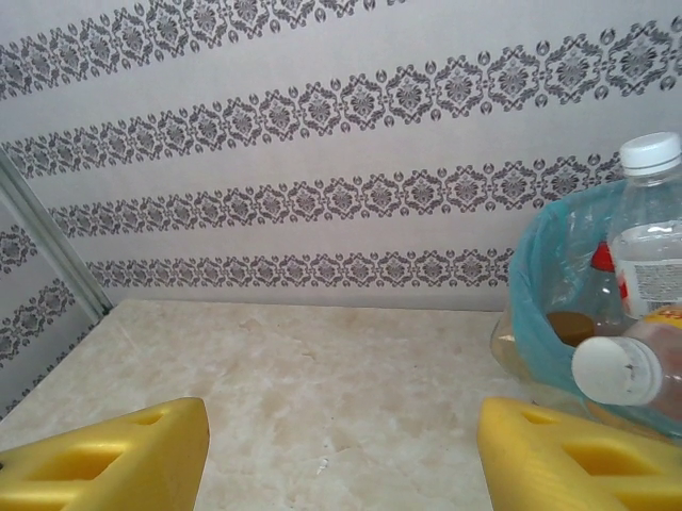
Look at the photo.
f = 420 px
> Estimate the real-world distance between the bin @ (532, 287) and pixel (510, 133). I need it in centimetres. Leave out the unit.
29.6
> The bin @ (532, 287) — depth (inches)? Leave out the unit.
11.0
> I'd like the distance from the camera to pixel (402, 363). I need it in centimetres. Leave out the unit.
60.8
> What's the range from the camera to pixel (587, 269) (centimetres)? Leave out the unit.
34.8
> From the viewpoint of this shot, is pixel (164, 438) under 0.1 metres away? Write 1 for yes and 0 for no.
1
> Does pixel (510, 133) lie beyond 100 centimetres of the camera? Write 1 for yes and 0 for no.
0
